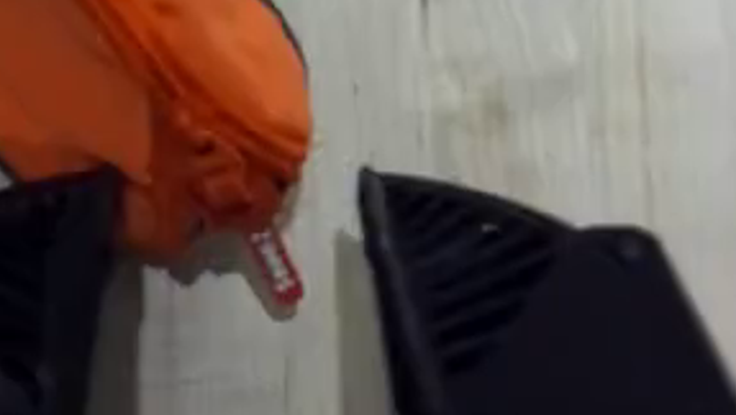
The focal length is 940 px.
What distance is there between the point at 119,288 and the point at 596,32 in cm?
16.1

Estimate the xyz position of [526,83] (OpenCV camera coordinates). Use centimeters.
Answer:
(4.7, -3.8, 28.7)

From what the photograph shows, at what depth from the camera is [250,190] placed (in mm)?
205

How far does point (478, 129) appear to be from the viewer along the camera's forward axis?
0.282 meters

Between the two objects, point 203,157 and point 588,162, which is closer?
point 203,157

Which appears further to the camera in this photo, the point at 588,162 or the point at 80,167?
the point at 588,162

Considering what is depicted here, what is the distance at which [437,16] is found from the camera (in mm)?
284

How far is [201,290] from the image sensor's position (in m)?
0.260

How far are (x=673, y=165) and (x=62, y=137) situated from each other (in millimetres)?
179

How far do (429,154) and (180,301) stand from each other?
0.083 meters

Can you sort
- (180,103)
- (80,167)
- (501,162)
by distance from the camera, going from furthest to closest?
(501,162), (80,167), (180,103)

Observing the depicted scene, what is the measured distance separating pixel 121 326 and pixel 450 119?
11.1cm

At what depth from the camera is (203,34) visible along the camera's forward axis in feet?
0.642

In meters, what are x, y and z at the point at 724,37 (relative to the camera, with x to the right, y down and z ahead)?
(0.108, -0.053, 0.302)

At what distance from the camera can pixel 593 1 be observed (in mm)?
295

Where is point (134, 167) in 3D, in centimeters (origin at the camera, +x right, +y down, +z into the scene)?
(-5.3, -0.9, 21.0)

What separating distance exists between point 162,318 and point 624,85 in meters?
0.153

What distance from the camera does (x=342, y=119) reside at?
27.4cm

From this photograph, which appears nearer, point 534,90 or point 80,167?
point 80,167

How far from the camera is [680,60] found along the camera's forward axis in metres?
0.298

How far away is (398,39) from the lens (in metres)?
0.280

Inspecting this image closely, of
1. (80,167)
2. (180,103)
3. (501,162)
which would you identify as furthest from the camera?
(501,162)

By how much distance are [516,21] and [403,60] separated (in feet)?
0.123
